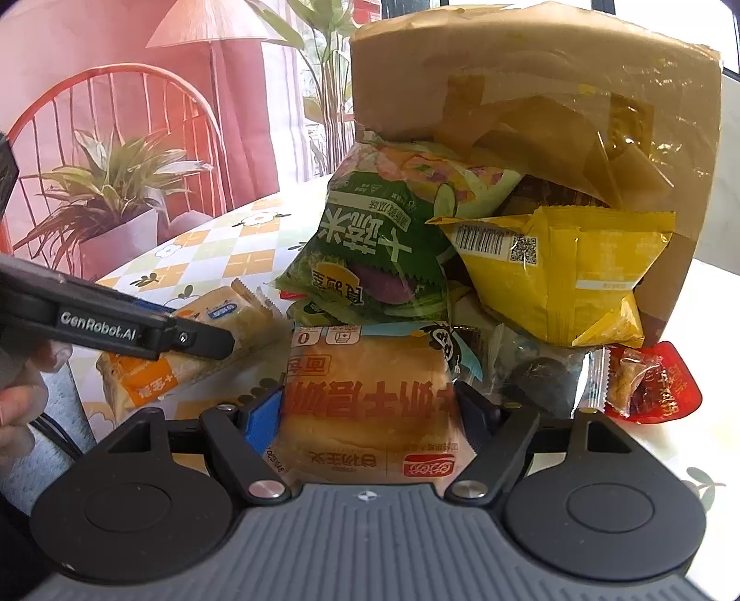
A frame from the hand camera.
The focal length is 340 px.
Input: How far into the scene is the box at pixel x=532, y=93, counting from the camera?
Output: About 6.6 in.
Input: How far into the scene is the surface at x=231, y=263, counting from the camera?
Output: About 14.5 in.
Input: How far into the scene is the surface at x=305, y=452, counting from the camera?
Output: About 4.6 in.
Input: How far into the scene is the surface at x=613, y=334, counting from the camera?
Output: About 6.5 in.
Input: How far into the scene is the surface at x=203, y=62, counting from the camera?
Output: About 16.3 in.
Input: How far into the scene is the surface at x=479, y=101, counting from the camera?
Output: About 7.6 in.
